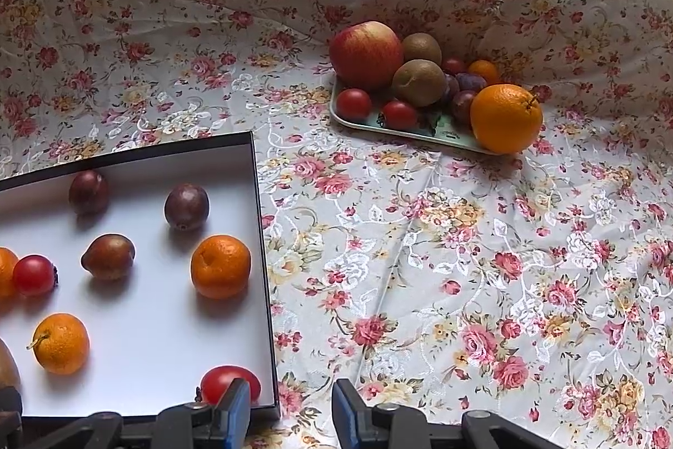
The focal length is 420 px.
Of the apple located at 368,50 and the orange located at 219,261, the more compact one in real life is the orange.
With respect to the apple, the box located at 155,334 is positioned to the left in the frame.
The translation of the apple located at 368,50 that puts it where the pale green tray located at 439,128 is, in camera coordinates, is 0.07 meters right, 0.06 meters down and 0.03 meters forward.
To get the pale green tray located at 439,128 to the position of the orange located at 219,261, move it in camera terms 0.19 meters left, 0.14 meters down and 0.11 meters back.
